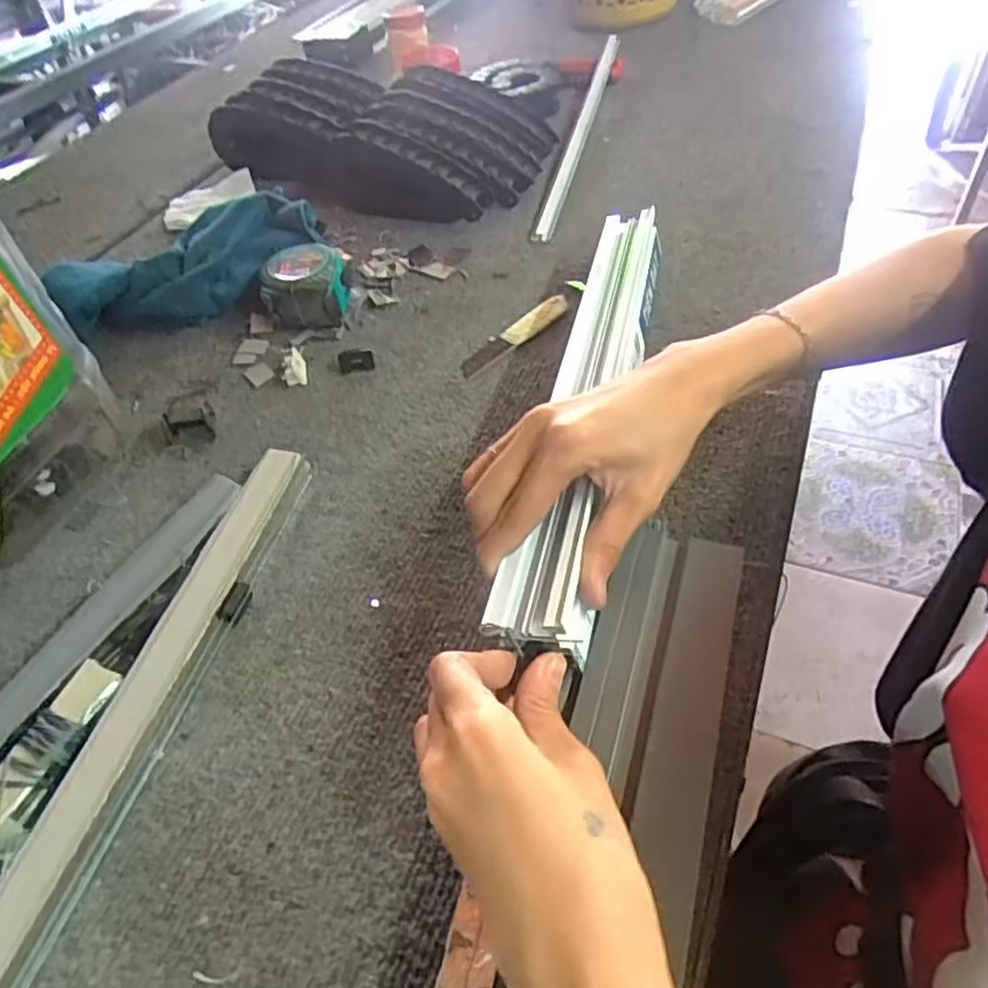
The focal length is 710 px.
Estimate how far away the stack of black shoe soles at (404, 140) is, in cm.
67.3
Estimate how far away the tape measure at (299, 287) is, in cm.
53.7
